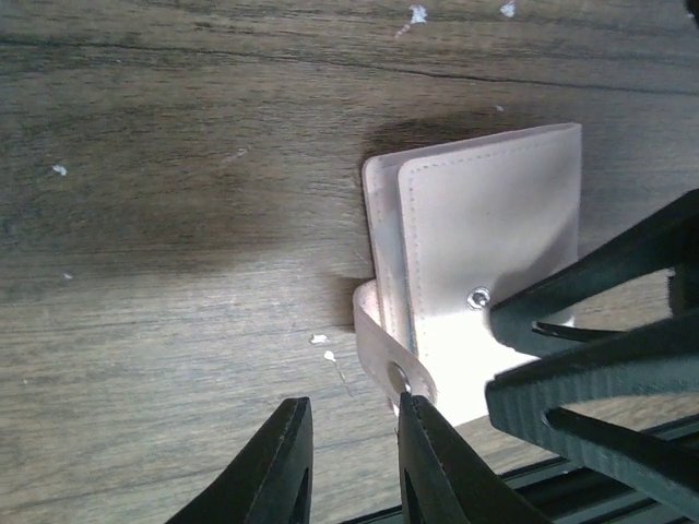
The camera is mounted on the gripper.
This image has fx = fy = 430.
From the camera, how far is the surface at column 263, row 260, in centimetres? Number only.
13.8
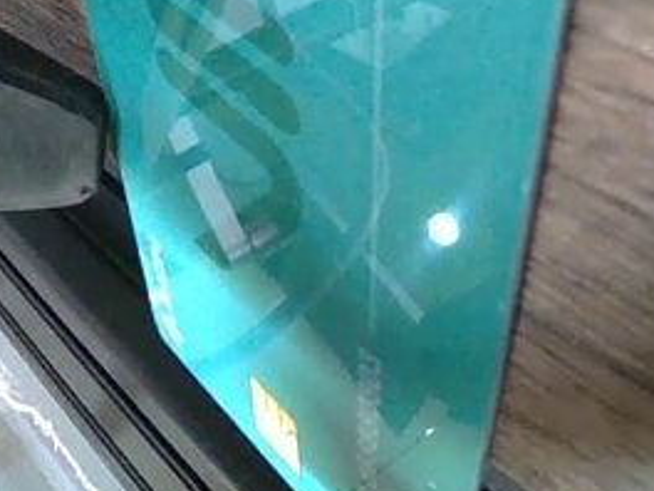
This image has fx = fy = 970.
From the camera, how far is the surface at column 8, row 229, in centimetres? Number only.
17.6
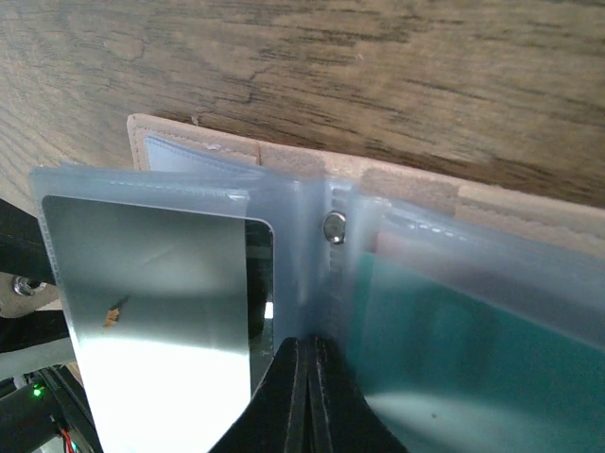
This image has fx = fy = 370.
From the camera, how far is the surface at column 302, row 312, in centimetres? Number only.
8.3
